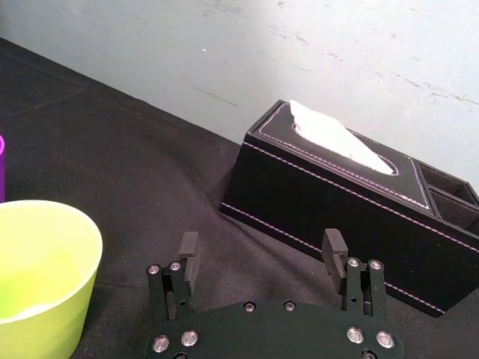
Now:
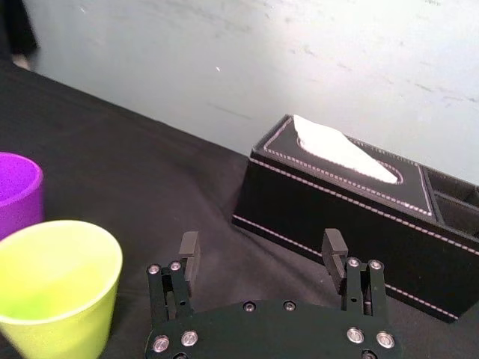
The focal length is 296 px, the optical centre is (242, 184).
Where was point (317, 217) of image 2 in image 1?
[312, 207]
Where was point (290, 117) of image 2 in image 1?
[283, 103]
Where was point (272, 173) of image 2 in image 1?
[267, 159]
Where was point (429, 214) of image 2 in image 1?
[427, 207]
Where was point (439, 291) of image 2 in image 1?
[429, 285]
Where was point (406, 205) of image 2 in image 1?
[404, 198]
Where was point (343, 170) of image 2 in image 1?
[341, 159]
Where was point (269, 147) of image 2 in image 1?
[264, 131]
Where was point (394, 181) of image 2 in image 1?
[390, 173]
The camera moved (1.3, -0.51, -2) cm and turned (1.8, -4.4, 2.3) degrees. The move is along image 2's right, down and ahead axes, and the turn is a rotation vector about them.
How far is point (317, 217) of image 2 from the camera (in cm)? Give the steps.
Same point in image 1: (312, 207)
Lens distortion: small
Without the rotation = (312, 207) rotated by (-1.8, 4.4, -2.3) degrees = (338, 214)
Shift in x = 338 - 317 = 21 px
Pixels from centre = 338 - 242 = 96 px
Depth = (focal length * move right - pixels from centre * move ahead) / shift = (296 * 1.3 - 96 * (-2)) / 21 = (384.8 - (-192)) / 21 = 576.8 / 21 = 27.5 cm
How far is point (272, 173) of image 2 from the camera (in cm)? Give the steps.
Same point in image 1: (267, 159)
Lens distortion: small
Without the rotation = (267, 159) rotated by (-1.8, 4.4, -2.3) degrees = (289, 167)
Shift in x = 289 - 272 = 17 px
Pixels from centre = 289 - 242 = 47 px
Depth = (focal length * move right - pixels from centre * move ahead) / shift = (296 * 1.3 - 47 * (-2)) / 17 = (384.8 - (-94)) / 17 = 478.8 / 17 = 28.2 cm
